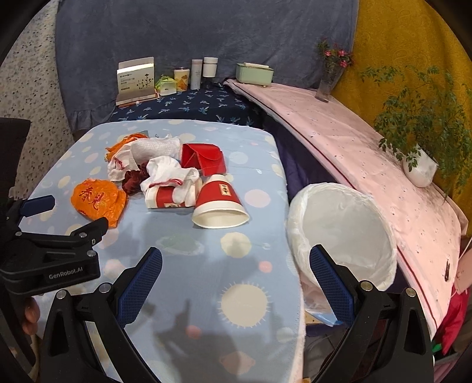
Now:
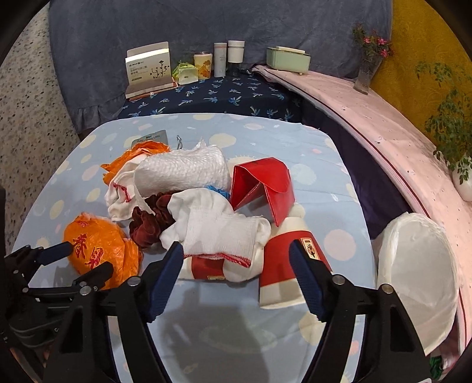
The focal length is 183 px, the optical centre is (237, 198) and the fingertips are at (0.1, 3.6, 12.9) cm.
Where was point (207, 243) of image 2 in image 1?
[163, 178]
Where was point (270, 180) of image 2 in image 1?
[203, 152]
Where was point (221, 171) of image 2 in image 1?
[178, 149]
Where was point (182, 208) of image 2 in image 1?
[154, 167]
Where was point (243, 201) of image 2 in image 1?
[187, 163]
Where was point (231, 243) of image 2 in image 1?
[175, 176]
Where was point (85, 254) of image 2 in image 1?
[90, 197]
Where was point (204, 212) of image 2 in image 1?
[165, 166]
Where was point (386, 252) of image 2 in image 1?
[295, 204]
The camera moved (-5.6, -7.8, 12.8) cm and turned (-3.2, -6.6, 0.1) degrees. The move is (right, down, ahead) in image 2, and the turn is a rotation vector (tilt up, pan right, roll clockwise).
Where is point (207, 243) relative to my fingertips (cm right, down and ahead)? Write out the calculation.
Match in image 1: (163, 178)
Lens distortion: small
Without the rotation = (163, 178) rotated by (3.2, 6.6, -0.1) degrees = (186, 169)
Disparity in y = 169 - 243 = -74 px
Pixels from centre = 169 - 198 = -29 px
Depth = (focal length * move down - pixels from centre * move ahead) / disparity = (183 * (-7.8) - (-29) * 12.8) / (-74) = (-1427.4 - (-371.2)) / (-74) = -1056.2 / (-74) = 14.3 cm
Right of the camera ≈ -2.4 cm
Down from the camera ≈ 3.7 cm
Offset = (right, down, depth) - fingertips = (-2.4, 3.7, 14.3) - (0.1, 3.6, 12.9) = (-2.5, 0.1, 1.4) cm
Would closing now pinch that exact spot? maybe
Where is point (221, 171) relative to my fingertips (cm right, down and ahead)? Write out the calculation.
Match in image 1: (178, 149)
Lens distortion: too large to triangulate
Estimated depth ≈ 18.9 cm
Right of the camera = (x - centre x) * depth / focal length = (221 - 237) * 18.9 / 183 = -1.7 cm
Down from the camera = (y - centre y) * depth / focal length = (171 - 198) * 18.9 / 183 = -2.8 cm
Offset = (right, down, depth) - fingertips = (-1.7, -2.8, 18.9) - (0.1, 3.6, 12.9) = (-1.8, -6.4, 6.0) cm
Would closing now pinch that exact spot? no
